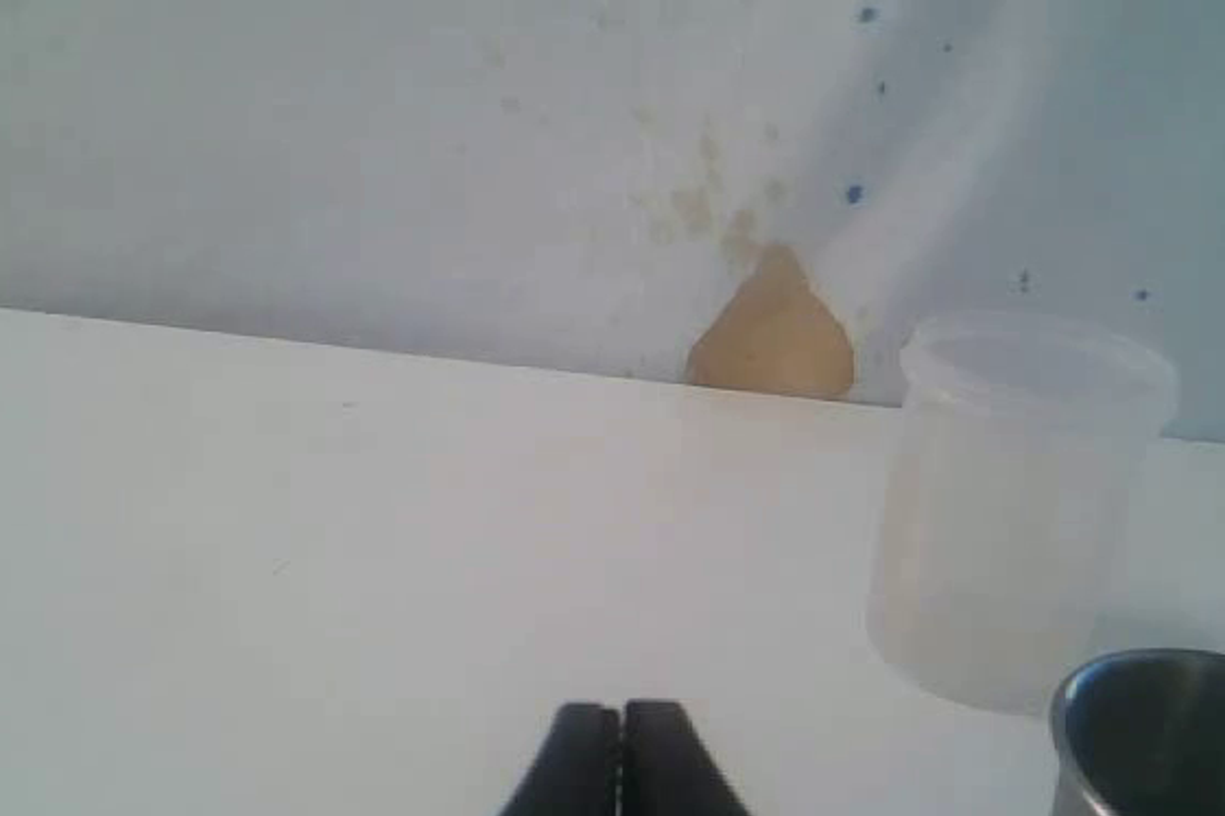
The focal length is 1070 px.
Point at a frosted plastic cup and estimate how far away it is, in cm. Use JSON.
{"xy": [1033, 415], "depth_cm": 38.5}
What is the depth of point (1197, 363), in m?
0.679
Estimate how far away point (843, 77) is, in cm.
63.5
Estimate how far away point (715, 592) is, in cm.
50.7
